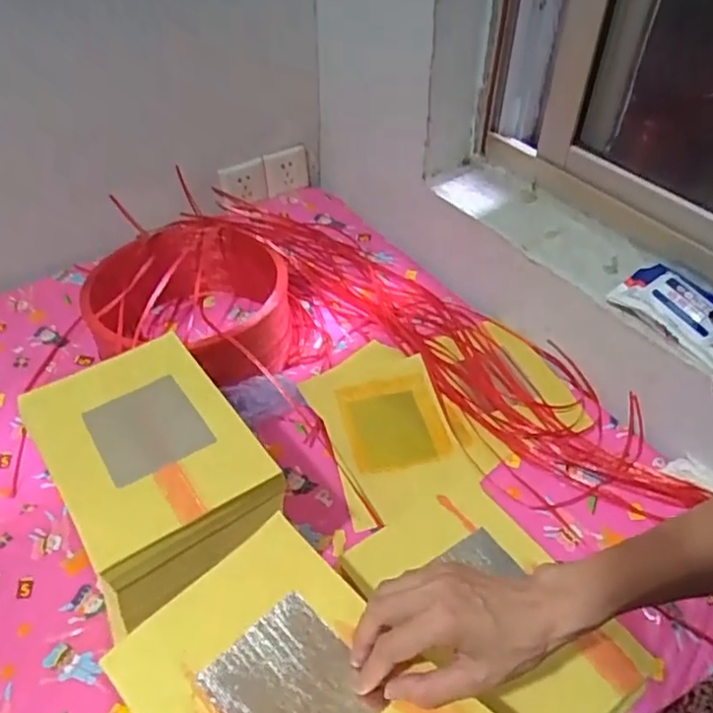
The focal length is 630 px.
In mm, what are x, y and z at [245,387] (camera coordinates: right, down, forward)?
(-141, 40, 802)

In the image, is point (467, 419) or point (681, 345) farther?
point (467, 419)

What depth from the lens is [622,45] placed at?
699mm

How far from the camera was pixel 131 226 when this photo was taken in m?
1.11

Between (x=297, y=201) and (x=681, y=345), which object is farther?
(x=297, y=201)

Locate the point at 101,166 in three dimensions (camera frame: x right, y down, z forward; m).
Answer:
(-0.406, -0.303, 1.004)

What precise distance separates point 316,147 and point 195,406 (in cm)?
76.7

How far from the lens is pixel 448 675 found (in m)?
0.41

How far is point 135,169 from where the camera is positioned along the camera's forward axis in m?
1.01

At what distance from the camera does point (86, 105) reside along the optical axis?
2.999 feet

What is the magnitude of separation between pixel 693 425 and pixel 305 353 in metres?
0.51

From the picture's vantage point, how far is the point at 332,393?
2.759ft

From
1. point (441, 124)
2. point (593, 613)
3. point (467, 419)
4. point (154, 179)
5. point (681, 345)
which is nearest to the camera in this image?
point (593, 613)

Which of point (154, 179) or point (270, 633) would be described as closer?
point (270, 633)

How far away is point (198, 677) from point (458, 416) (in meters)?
0.47

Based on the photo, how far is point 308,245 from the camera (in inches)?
42.92

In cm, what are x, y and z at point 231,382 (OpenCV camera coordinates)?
(-15.4, 3.2, 77.9)

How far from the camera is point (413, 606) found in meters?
0.42

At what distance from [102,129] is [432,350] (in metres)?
0.59

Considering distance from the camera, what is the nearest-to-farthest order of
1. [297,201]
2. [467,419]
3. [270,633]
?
[270,633], [467,419], [297,201]

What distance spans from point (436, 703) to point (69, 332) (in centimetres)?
76.3

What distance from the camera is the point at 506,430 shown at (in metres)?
0.78

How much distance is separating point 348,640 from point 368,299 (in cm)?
60.6
